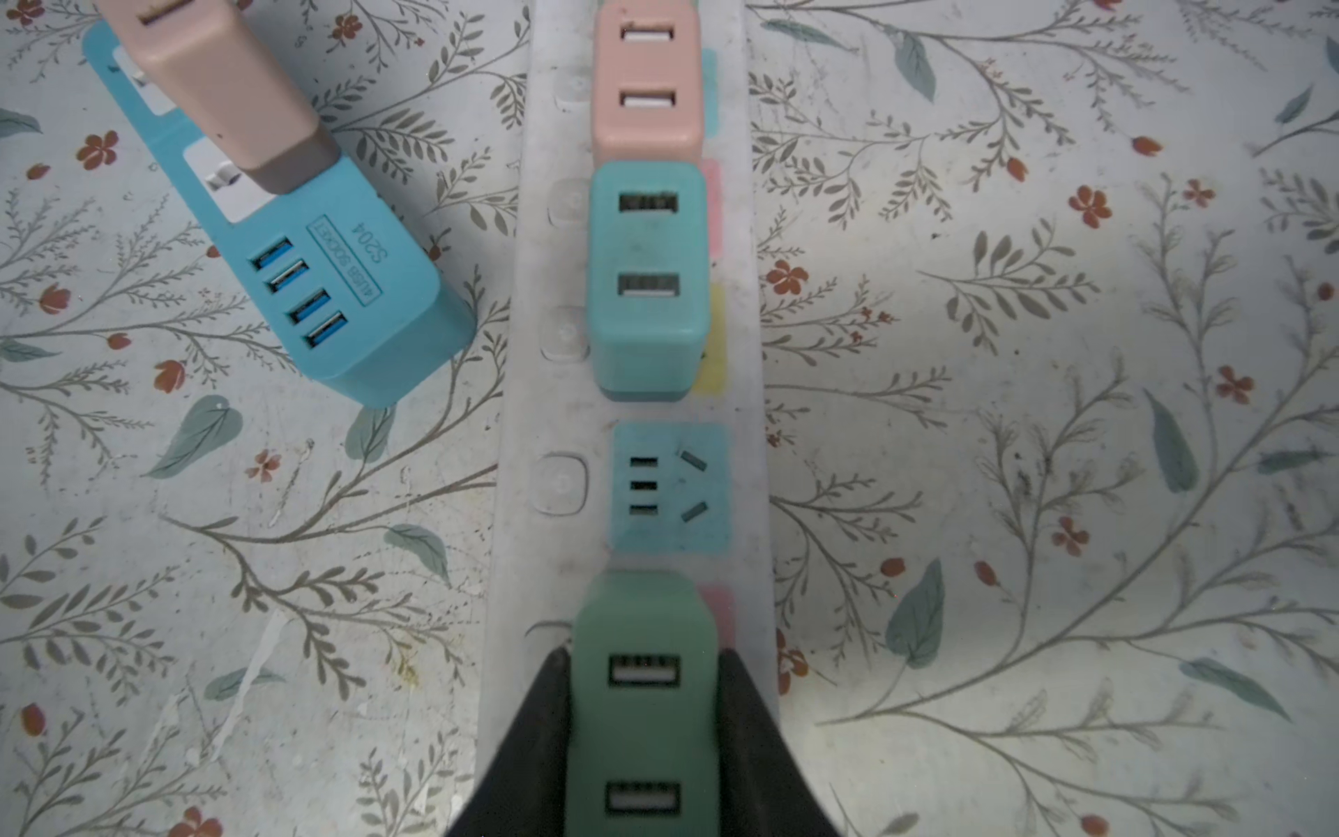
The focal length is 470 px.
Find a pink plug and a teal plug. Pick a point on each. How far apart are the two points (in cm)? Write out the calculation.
Pink plug: pixel (646, 72), depth ≈ 10.7 cm
Teal plug: pixel (646, 290), depth ≈ 9.7 cm
Offset across the image ≈ 4.9 cm
Depth offset = 10.7 - 9.7 = 1.0 cm
Total distance = √(offset across the image² + depth offset²) = √(4.9² + 1.0²) = 5.0 cm
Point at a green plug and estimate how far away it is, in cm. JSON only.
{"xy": [640, 630], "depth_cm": 8.1}
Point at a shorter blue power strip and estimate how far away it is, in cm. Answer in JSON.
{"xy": [341, 290], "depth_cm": 14.4}
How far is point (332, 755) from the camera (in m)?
0.143
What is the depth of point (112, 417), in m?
0.165
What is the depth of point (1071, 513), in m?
0.162
